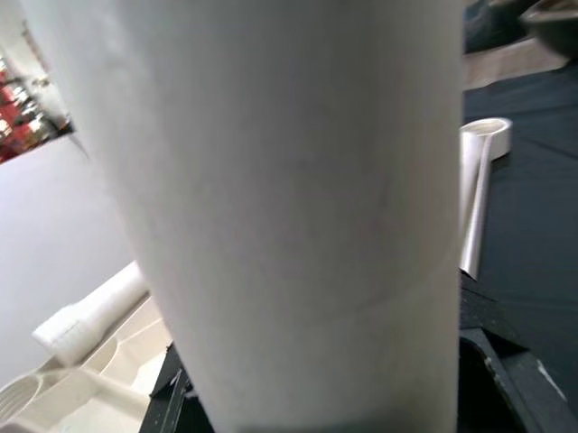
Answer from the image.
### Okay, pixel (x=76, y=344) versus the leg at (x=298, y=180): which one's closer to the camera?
the leg at (x=298, y=180)

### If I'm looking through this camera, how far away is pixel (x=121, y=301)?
approx. 34.5 cm

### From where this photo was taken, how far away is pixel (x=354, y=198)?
approx. 4.9 cm

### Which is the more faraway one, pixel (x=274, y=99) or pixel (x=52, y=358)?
pixel (x=52, y=358)

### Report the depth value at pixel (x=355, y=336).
approx. 5.6 cm

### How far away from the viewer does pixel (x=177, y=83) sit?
approx. 4.4 cm

